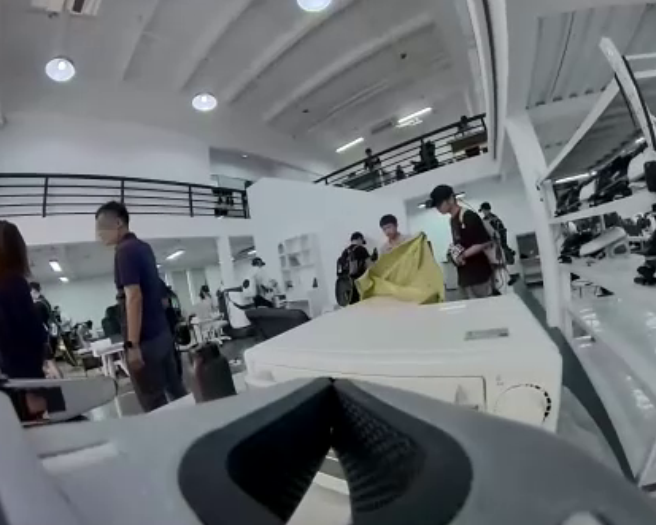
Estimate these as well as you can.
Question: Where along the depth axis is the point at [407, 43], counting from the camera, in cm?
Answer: roughly 393.6 centimetres

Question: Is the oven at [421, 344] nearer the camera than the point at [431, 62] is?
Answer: yes

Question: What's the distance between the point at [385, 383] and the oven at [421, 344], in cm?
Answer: roughly 5.8 centimetres

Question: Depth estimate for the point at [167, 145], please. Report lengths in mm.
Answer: roughly 4477 millimetres

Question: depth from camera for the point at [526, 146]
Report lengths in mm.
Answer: roughly 1946 millimetres

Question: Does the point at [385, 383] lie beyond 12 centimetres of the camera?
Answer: yes

